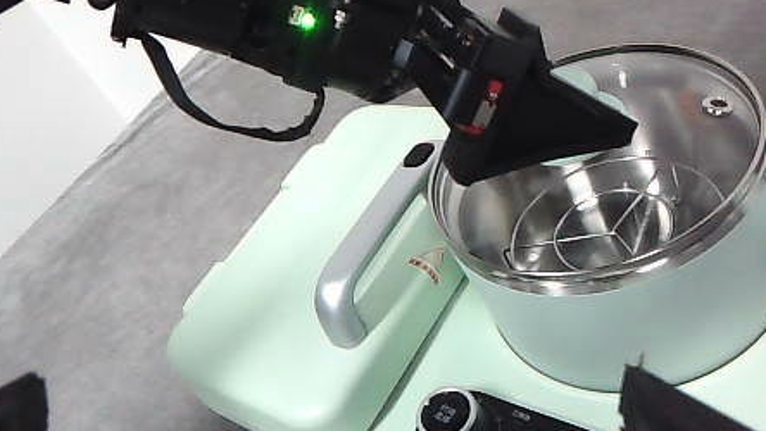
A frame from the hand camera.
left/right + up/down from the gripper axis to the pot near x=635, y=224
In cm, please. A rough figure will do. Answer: right by 15, down by 7
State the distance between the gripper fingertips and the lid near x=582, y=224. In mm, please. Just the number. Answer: 303
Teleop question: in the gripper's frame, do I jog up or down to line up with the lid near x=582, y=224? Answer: down
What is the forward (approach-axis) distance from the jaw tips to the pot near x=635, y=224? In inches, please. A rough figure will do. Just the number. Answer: 10
